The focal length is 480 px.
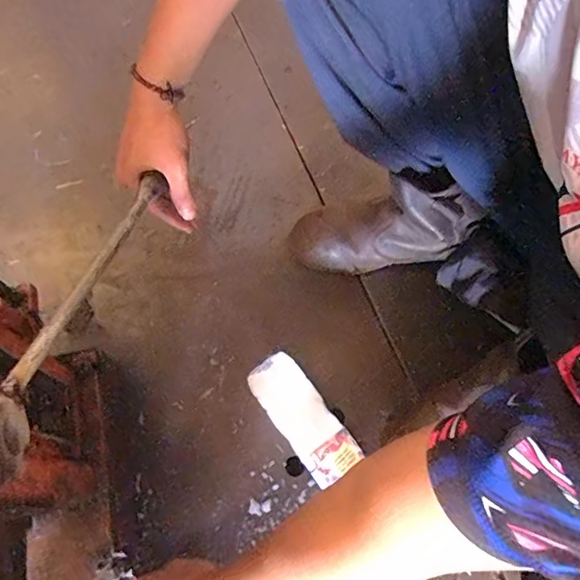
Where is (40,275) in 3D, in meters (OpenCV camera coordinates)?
(-0.343, -0.020, 0.670)

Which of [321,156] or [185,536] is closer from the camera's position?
[185,536]

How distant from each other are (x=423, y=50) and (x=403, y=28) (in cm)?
2.5

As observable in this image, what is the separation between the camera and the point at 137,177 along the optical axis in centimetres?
48.7

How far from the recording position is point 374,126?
0.472 meters

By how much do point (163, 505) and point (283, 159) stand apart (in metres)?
0.524

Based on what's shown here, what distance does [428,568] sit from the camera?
10.69 inches

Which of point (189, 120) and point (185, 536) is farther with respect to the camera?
point (189, 120)

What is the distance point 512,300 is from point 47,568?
561mm

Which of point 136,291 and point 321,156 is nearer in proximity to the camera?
point 136,291

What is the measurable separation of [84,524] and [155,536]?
0.302ft

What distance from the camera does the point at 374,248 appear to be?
2.144ft

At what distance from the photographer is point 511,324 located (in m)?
0.547

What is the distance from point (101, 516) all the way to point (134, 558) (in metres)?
0.079

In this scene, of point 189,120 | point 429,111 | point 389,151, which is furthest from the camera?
point 189,120

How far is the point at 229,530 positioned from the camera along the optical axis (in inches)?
22.65

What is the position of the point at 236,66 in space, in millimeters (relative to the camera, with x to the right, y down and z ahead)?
(-87, -362, 778)

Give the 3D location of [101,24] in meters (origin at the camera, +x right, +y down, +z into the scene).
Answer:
(-0.334, -0.471, 0.856)

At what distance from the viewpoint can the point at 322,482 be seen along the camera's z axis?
1.813 feet

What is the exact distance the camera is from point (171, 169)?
1.597 feet

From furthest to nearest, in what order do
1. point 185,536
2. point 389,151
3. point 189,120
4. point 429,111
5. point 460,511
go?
point 189,120
point 185,536
point 389,151
point 429,111
point 460,511

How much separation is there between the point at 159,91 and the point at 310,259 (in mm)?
310

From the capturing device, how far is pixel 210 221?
725 mm
